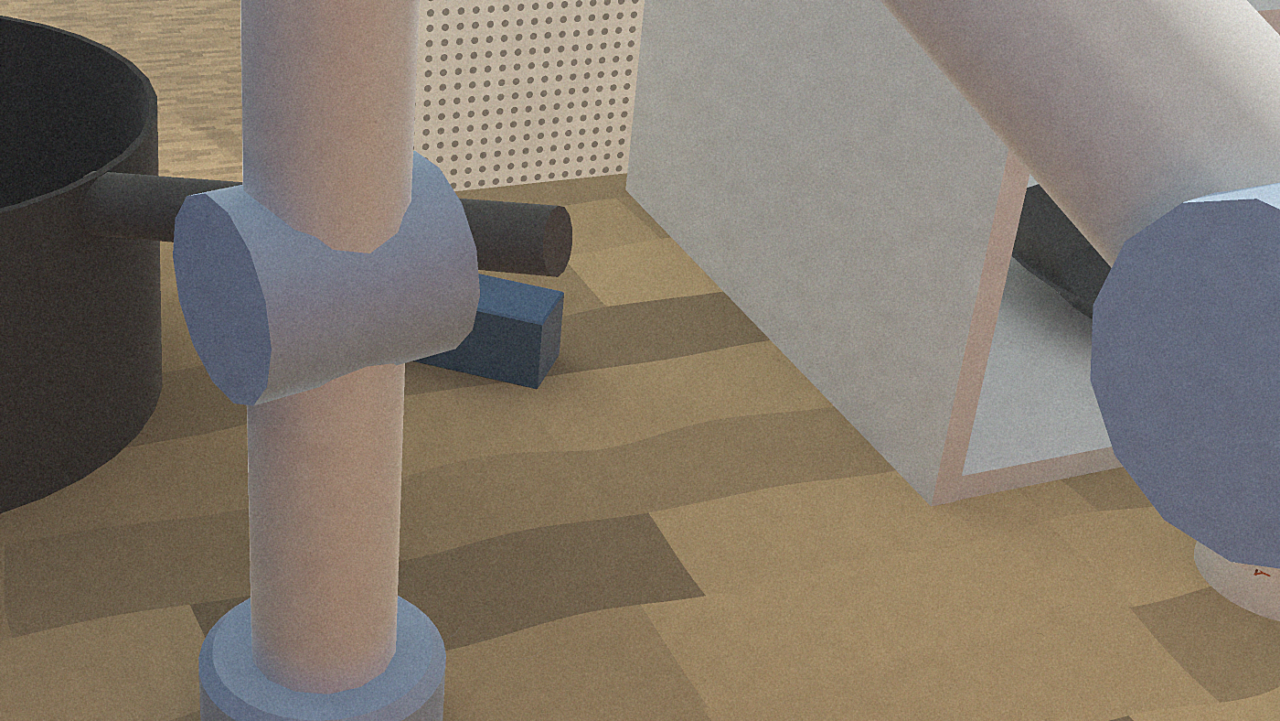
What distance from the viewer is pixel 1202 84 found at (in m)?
0.257

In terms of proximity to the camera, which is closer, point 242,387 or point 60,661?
point 242,387

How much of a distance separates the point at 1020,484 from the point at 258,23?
1.282 ft

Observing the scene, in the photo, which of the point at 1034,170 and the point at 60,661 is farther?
the point at 60,661

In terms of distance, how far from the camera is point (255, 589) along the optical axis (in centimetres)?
49.5

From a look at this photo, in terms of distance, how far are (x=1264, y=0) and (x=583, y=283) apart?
1.037 ft

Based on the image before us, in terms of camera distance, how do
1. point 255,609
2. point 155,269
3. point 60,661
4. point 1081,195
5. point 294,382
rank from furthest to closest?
point 155,269 > point 60,661 > point 255,609 > point 294,382 > point 1081,195

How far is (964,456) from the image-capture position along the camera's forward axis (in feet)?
2.192

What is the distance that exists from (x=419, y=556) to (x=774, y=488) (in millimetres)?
142

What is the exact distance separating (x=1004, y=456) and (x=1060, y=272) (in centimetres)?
16.3

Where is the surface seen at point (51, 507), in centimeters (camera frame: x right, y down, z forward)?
(-20.6, 5.1, 62.2)

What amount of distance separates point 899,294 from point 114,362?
0.953 ft

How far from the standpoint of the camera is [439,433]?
68.6 cm

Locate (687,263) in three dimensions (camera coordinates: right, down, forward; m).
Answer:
(0.022, -0.046, 0.829)

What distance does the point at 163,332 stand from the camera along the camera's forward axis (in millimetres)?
731

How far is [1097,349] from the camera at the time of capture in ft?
0.886

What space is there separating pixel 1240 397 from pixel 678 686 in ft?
1.127

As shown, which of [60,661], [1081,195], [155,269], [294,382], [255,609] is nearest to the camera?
[1081,195]

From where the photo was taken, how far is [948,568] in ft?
2.104

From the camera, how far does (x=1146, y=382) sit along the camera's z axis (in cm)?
26.4

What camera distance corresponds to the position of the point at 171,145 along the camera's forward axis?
2336 millimetres

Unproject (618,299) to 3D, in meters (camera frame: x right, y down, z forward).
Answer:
(-0.010, -0.027, 0.792)

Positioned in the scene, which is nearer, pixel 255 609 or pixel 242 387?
pixel 242 387
